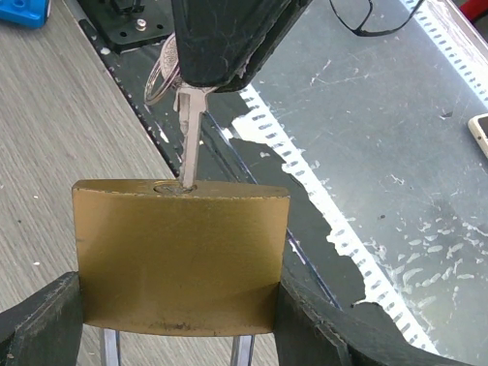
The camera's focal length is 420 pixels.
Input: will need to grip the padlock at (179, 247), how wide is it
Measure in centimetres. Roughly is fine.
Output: 6
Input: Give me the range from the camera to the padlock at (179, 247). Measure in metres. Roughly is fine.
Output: 0.13
